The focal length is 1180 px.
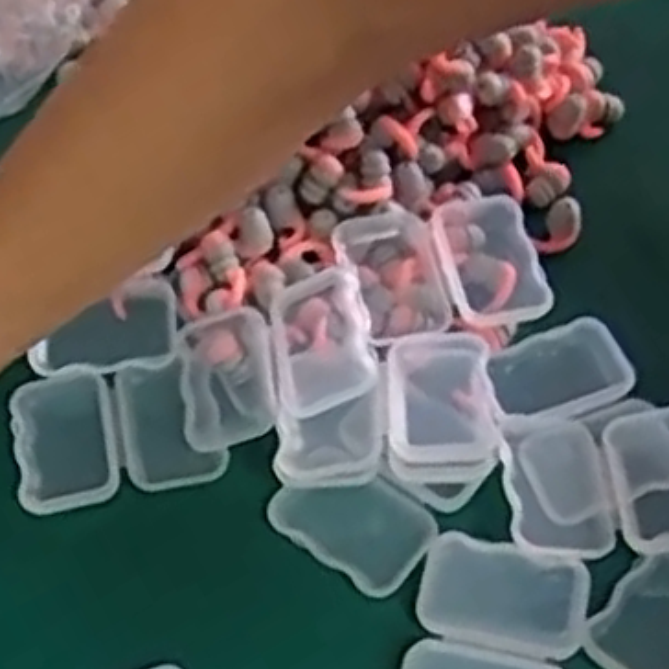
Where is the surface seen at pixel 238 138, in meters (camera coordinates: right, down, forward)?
(-0.031, -0.064, 0.388)

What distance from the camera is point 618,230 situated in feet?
1.732

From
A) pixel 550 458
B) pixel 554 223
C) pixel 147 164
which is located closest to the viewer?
pixel 147 164

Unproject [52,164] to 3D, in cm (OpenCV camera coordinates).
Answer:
(-9.2, -5.5, 38.6)

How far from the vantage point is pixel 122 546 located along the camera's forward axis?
0.457 meters

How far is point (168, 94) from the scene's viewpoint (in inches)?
14.68

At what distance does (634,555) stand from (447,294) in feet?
0.404

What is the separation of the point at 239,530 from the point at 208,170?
14.7 cm

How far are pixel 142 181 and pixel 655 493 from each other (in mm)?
212

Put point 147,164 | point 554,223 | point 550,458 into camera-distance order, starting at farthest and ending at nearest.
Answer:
point 554,223, point 550,458, point 147,164

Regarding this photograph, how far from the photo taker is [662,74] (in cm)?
52.6

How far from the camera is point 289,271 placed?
47.7cm

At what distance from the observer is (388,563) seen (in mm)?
418

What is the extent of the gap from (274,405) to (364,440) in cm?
3.7

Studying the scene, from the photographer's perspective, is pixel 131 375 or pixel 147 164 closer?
pixel 147 164

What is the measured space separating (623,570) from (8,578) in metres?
0.230

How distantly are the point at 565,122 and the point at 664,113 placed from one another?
4.6cm

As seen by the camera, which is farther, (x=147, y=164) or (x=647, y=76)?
(x=647, y=76)

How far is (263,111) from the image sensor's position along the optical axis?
0.384 meters

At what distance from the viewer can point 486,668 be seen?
14.99 inches

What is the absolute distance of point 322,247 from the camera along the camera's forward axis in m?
0.480

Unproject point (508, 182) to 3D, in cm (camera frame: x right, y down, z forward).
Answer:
(7.3, -6.3, 50.1)

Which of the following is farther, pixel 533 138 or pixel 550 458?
pixel 533 138
